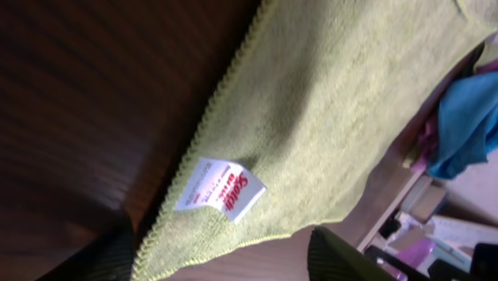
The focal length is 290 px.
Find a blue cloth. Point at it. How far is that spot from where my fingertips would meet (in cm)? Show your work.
Where the fingertips would meet: pixel (214, 240), depth ≈ 9.5 cm
Blue cloth: pixel (469, 101), depth ≈ 39.5 cm
Ahead = object depth - fingertip depth = 39.5 - 9.5 = 30.0 cm
Right of the fingertips ≈ 35.1 cm
Down from the fingertips ≈ -8.5 cm
Straight-line distance = √(ahead² + right² + down²) = √(30.0² + 35.1² + (-8.5)²) = 46.9 cm
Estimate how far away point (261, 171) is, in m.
0.142
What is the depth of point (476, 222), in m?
1.252
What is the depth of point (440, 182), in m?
1.164
